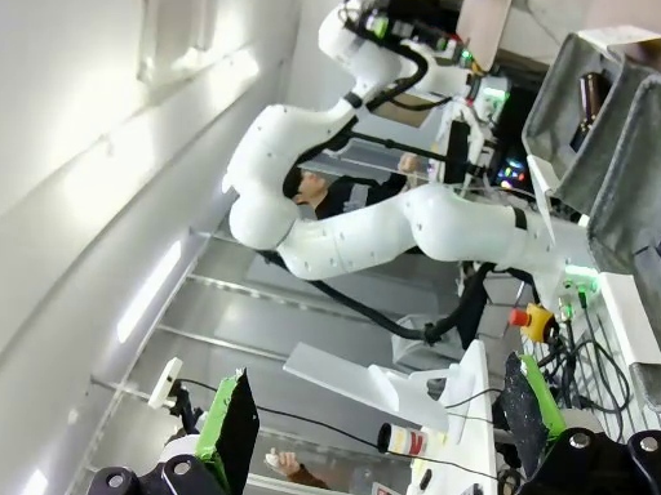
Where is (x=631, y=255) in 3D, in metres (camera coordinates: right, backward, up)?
(0.345, -0.460, -0.007)

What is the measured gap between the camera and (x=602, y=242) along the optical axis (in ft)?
1.539

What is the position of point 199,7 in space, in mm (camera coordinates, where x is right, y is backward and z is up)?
(-933, -2889, 1672)

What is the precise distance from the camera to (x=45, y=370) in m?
2.142

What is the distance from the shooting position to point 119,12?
2100 mm

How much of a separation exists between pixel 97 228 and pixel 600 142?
257.9 cm

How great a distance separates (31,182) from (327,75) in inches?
142.67

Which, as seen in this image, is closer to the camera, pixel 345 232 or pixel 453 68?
pixel 345 232

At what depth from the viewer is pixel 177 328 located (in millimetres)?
3131

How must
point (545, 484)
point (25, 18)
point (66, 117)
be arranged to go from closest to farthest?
1. point (545, 484)
2. point (25, 18)
3. point (66, 117)

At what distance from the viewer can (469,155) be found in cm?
160.7

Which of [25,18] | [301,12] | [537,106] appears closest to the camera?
[537,106]

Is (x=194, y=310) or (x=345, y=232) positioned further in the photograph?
(x=194, y=310)

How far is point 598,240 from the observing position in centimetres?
47.0

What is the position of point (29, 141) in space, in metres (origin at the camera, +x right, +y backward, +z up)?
(-1.354, -1.762, 0.482)

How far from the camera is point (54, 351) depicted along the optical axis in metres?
2.212

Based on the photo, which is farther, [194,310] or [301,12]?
[301,12]

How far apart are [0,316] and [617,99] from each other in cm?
231.8

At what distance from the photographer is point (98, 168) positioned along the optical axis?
234.3 centimetres

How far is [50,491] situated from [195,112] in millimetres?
2726

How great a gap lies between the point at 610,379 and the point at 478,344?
1.586ft

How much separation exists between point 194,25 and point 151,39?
0.514 metres

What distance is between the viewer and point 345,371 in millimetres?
1106
